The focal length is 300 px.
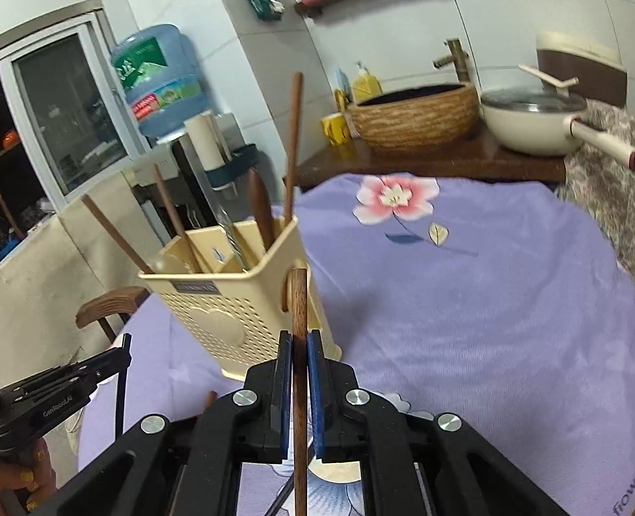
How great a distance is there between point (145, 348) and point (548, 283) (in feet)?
1.81

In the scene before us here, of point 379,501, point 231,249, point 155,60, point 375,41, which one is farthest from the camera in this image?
point 375,41

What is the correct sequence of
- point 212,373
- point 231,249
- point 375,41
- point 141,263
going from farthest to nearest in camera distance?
point 375,41 > point 212,373 > point 231,249 > point 141,263

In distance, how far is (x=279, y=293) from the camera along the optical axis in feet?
0.65

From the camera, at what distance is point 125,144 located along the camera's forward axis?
3.062 ft

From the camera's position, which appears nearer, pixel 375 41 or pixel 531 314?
pixel 531 314

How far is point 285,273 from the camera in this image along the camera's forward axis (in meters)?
0.20

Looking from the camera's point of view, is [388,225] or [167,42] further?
[167,42]

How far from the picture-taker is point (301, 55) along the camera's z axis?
3.072 ft

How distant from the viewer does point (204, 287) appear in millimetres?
203

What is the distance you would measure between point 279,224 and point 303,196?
1.347 ft

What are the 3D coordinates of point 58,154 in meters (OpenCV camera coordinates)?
(-0.946, -0.392, 0.740)

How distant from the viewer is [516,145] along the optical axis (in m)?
0.53

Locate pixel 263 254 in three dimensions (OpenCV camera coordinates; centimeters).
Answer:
(-4.7, -0.3, 25.8)

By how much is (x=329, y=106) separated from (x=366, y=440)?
1.21 metres

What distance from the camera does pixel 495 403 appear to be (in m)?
0.19

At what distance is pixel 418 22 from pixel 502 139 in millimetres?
574

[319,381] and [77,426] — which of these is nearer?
[319,381]

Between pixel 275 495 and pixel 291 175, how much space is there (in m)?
0.26

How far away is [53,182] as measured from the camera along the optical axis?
71.1 centimetres

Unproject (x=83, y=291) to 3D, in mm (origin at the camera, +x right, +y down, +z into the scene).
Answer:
(-829, 118, 821)

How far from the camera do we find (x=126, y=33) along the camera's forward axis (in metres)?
0.79

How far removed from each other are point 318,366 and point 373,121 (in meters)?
0.72
